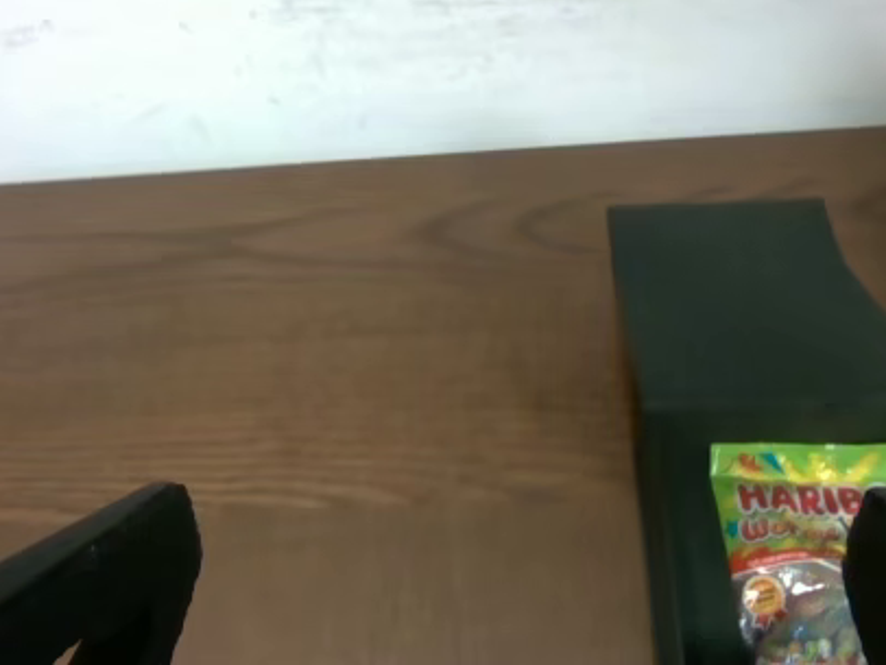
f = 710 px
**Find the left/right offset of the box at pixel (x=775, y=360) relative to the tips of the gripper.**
Lining my fingers up with the box takes a sideways move of 0.183 m right.

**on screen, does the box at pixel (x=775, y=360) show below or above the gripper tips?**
The box at pixel (x=775, y=360) appears above the gripper tips in the picture.

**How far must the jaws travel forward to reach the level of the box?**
Counting only the direction the gripper points, the box is ahead of the jaw tips by 0.349 m.

